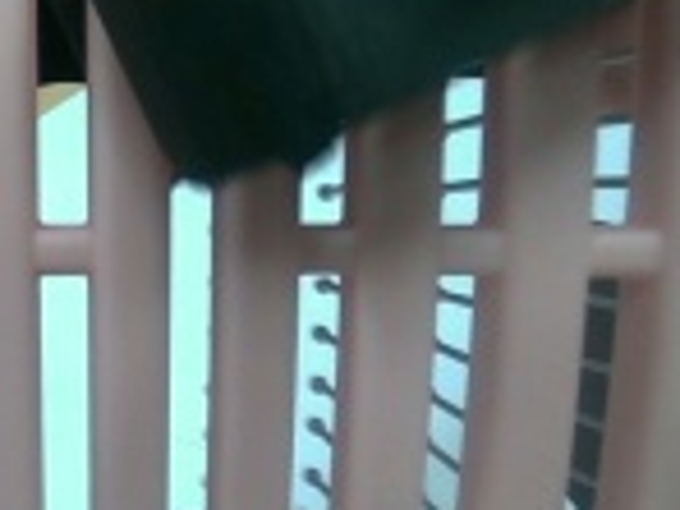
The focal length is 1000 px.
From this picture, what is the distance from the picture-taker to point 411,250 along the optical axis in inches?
2.79

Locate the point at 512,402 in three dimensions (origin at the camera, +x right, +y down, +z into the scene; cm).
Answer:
(1.2, 1.1, 7.4)

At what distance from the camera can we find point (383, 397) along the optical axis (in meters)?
0.074

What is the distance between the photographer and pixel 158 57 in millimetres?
65

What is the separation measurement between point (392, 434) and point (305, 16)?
3.1cm

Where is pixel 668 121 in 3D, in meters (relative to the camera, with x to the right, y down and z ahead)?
(0.021, -0.009, 0.074)

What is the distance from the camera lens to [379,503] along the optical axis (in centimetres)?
7.5

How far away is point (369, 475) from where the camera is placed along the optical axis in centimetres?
7.5

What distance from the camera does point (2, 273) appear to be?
6.6 cm

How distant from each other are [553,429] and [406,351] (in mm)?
12

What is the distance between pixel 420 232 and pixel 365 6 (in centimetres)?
1.6

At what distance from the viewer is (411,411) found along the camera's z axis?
75 millimetres

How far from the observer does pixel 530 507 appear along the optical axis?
77 mm

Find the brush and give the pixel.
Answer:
(176, 480)
